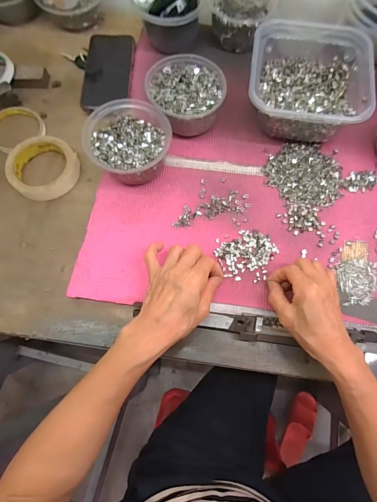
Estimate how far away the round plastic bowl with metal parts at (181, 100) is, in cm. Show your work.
Opposite edges: (185, 54), (185, 137)
Physical size ≈ 12.7 cm
Apparent size = 137 - 54 = 83 px
Focal length ≈ 290 px
Depth = focal length · physical size / apparent size = 290 · 12.7 / 83 = 44.4 cm
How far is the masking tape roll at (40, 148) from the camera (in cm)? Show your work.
Opposite edges: (4, 168), (80, 168)
Physical size ≈ 11.3 cm
Apparent size = 80 - 4 = 76 px
Depth = focal length · physical size / apparent size = 290 · 11.3 / 76 = 43.1 cm
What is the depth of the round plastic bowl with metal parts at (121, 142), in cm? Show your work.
Opposite edges: (81, 142), (171, 142)
Physical size ≈ 12.9 cm
Apparent size = 171 - 81 = 90 px
Depth = focal length · physical size / apparent size = 290 · 12.9 / 90 = 41.6 cm
